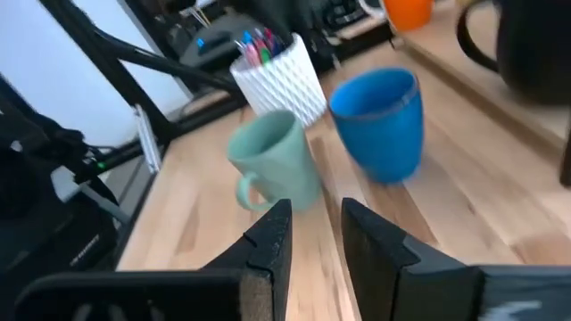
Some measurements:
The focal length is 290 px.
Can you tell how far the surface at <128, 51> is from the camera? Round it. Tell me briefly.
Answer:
The camera is 22 inches from the surface at <128, 51>.
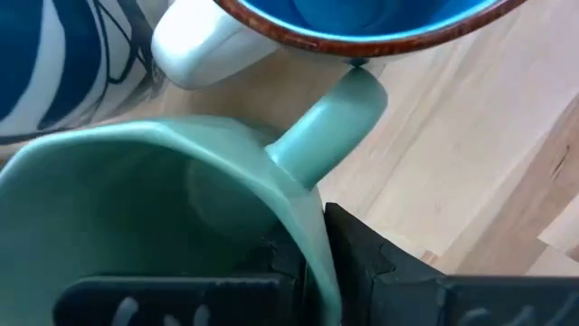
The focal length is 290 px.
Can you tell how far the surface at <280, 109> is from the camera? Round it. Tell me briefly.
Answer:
The camera is 8 inches from the surface at <280, 109>.
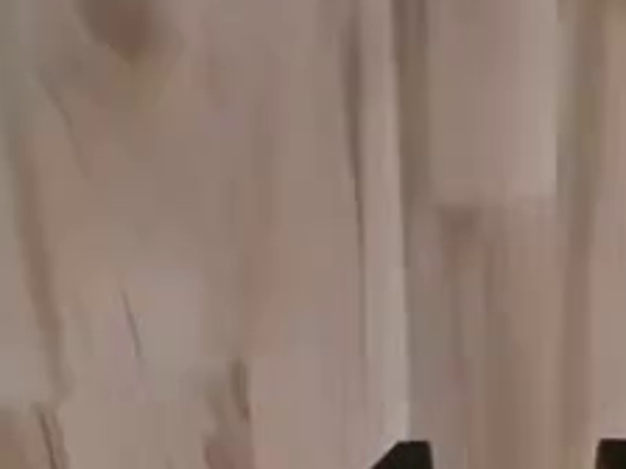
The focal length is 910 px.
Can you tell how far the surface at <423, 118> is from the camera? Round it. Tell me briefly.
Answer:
The camera is 9 inches from the surface at <423, 118>.
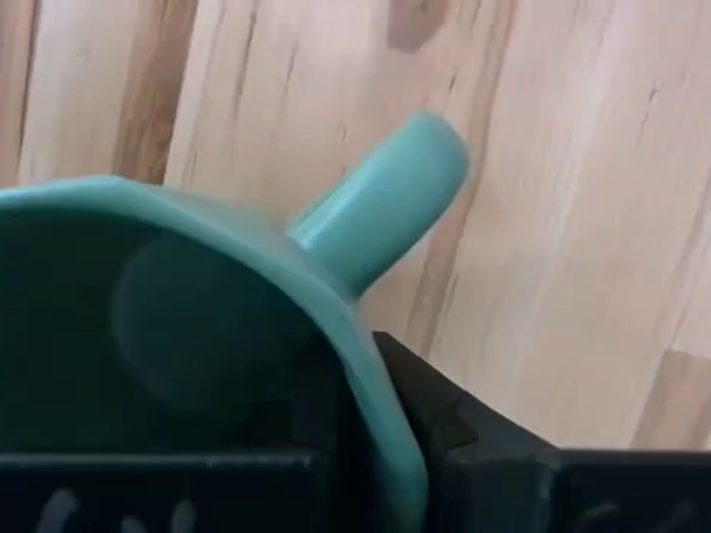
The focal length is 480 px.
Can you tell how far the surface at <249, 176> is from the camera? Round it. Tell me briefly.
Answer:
The camera is 6 inches from the surface at <249, 176>.
